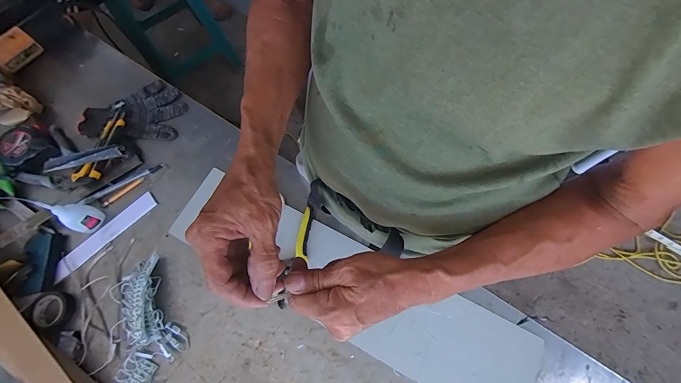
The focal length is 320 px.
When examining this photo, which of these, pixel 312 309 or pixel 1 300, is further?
pixel 1 300

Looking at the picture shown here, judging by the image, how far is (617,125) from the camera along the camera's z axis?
0.20 m

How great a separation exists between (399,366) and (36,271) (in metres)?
0.60

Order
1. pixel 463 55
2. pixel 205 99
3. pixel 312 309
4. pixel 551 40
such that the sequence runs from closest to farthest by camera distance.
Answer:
pixel 551 40 → pixel 463 55 → pixel 312 309 → pixel 205 99

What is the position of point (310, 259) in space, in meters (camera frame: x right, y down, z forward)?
(-0.050, 0.111, 0.520)

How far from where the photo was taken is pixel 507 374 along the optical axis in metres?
0.46

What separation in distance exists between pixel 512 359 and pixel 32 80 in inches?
40.70

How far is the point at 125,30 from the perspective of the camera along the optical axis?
1310 mm

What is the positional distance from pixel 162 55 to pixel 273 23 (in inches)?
59.11

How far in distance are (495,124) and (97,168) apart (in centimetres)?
64.4

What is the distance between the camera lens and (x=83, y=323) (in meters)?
0.50

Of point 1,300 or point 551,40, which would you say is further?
point 1,300

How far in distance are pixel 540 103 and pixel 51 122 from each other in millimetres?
814

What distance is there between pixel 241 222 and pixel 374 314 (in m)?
0.14

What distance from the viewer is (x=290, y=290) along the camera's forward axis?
0.28m

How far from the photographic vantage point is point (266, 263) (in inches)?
10.17

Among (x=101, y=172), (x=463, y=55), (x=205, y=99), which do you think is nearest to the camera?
(x=463, y=55)

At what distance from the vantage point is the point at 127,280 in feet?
1.71

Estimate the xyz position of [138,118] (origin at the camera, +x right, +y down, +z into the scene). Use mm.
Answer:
(-396, -144, 625)

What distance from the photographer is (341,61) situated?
0.980 feet

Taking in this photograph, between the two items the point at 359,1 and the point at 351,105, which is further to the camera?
the point at 351,105

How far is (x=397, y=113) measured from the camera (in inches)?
11.22

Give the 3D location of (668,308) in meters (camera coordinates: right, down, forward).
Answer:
(1.169, 0.416, 1.137)
